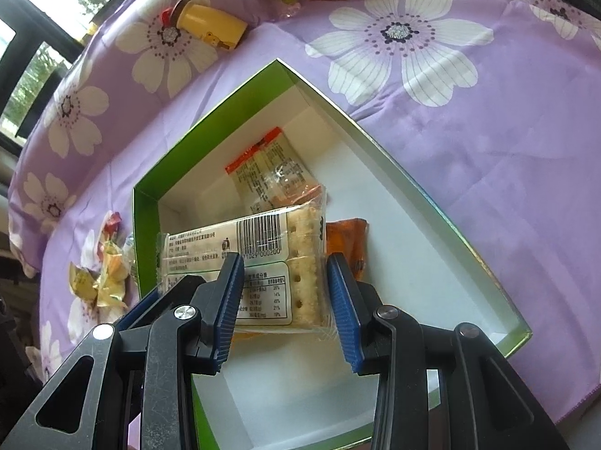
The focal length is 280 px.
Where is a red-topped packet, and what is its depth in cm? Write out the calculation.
Pixel: (269, 175)
Edges: (240, 199), (299, 158)
Size in pixels = √((299 − 240)² + (199 − 158)²) = 72 px
Real size ≈ 6.8 cm
Depth = focal length × real size / size in pixels = 280 × 6.8 / 72 = 26.4 cm
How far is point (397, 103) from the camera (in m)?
0.241
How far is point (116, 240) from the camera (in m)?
0.370
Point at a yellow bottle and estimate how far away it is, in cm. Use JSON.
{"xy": [221, 30], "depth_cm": 42.8}
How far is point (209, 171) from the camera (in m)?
0.293
